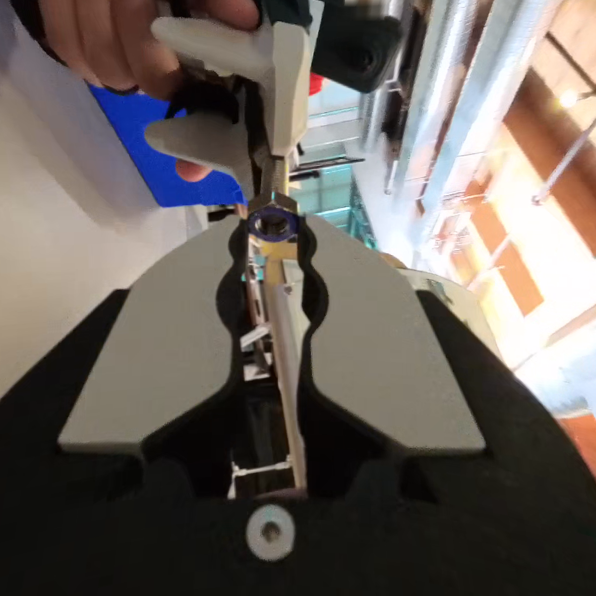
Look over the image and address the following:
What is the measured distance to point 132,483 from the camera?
0.064 m

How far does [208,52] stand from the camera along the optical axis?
0.135 metres

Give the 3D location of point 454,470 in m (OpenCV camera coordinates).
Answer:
(0.023, 0.025, 0.065)

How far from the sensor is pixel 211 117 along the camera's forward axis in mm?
188

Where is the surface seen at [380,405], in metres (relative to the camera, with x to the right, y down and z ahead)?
(0.014, 0.017, 0.072)

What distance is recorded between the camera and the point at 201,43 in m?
0.134

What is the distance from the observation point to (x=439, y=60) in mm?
3627

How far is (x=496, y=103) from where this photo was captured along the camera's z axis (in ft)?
11.032

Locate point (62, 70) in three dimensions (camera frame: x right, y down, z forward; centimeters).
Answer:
(-17.2, -16.8, 26.8)

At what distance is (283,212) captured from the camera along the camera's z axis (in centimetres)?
13.1

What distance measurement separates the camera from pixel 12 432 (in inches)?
2.54

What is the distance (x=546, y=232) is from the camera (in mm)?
3935
